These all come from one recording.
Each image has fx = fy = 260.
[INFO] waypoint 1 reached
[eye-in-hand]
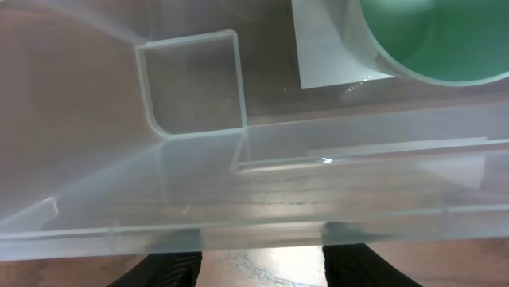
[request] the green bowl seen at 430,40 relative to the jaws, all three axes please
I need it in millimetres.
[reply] 114 to the right; 60 up; 109 forward
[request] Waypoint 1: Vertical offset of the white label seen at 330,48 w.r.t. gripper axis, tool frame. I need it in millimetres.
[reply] 53 up
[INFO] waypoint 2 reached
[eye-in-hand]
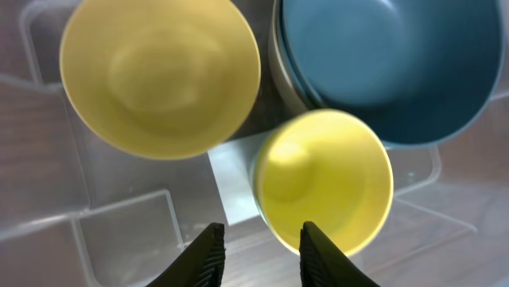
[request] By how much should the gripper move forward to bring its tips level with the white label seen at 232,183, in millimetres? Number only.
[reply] 123
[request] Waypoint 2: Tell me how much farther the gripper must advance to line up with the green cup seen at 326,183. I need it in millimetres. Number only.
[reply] 90
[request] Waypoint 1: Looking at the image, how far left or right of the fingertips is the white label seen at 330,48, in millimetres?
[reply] 51 to the right
